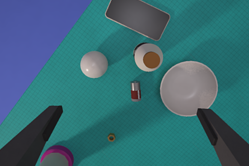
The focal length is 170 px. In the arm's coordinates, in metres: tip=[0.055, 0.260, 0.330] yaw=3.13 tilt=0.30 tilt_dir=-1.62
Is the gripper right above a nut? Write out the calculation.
Nut: at (110, 138)
Where the gripper would land: (128, 58)
Gap right in the picture ~ -0.046 m
Gap up in the picture ~ -0.229 m
Picture right, in the arm's axes = (cos(yaw), sin(yaw)) = (cos(3.13), sin(3.13)) = (-1.000, 0.012)
Picture up, in the arm's axes = (-sin(yaw), cos(yaw)) = (-0.012, -1.000)
Move = gap right * picture right + gap up * picture up = -0.046 * (-1.000, 0.012) + (-0.229) * (-0.012, -1.000) = (0.049, 0.228) m
Target = tip + move = (0.055, 0.260) + (0.049, 0.228) = (0.104, 0.488) m
Length of the move = sqrt(0.049**2 + 0.228**2) = 0.233 m
Lined up (within 0.02 m)? 0.233 >= 0.02, so no
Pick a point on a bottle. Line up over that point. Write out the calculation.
Bottle: at (149, 57)
Where the gripper would land: (128, 58)
Gap right in the picture ~ 0.037 m
Gap up in the picture ~ 0.019 m
Picture right, in the arm's axes = (cos(yaw), sin(yaw)) = (cos(3.13), sin(3.13)) = (-1.000, 0.012)
Picture up, in the arm's axes = (-sin(yaw), cos(yaw)) = (-0.012, -1.000)
Move = gap right * picture right + gap up * picture up = 0.037 * (-1.000, 0.012) + 0.019 * (-0.012, -1.000) = (-0.037, -0.019) m
Target = tip + move = (0.055, 0.260) + (-0.037, -0.019) = (0.018, 0.241) m
Length of the move = sqrt((-0.037)**2 + (-0.019)**2) = 0.042 m
Lined up already (within 0.02 m)? 0.042 >= 0.02, so no
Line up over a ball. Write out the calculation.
Ball: at (94, 64)
Where the gripper would land: (128, 58)
Gap right in the picture ~ -0.077 m
Gap up in the picture ~ -0.007 m
Picture right, in the arm's axes = (cos(yaw), sin(yaw)) = (cos(3.13), sin(3.13)) = (-1.000, 0.012)
Picture up, in the arm's axes = (-sin(yaw), cos(yaw)) = (-0.012, -1.000)
Move = gap right * picture right + gap up * picture up = -0.077 * (-1.000, 0.012) + (-0.007) * (-0.012, -1.000) = (0.077, 0.006) m
Target = tip + move = (0.055, 0.260) + (0.077, 0.006) = (0.132, 0.266) m
Length of the move = sqrt(0.077**2 + 0.006**2) = 0.077 m
Lined up already (within 0.02 m)? 0.077 >= 0.02, so no
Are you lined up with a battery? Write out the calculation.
Battery: at (135, 90)
Where the gripper would land: (128, 58)
Gap right in the picture ~ 0.021 m
Gap up in the picture ~ -0.080 m
Picture right, in the arm's axes = (cos(yaw), sin(yaw)) = (cos(3.13), sin(3.13)) = (-1.000, 0.012)
Picture up, in the arm's axes = (-sin(yaw), cos(yaw)) = (-0.012, -1.000)
Move = gap right * picture right + gap up * picture up = 0.021 * (-1.000, 0.012) + (-0.080) * (-0.012, -1.000) = (-0.020, 0.080) m
Target = tip + move = (0.055, 0.260) + (-0.020, 0.080) = (0.035, 0.340) m
Length of the move = sqrt((-0.020)**2 + 0.080**2) = 0.082 m
Lined up (within 0.02 m)? 0.082 >= 0.02, so no
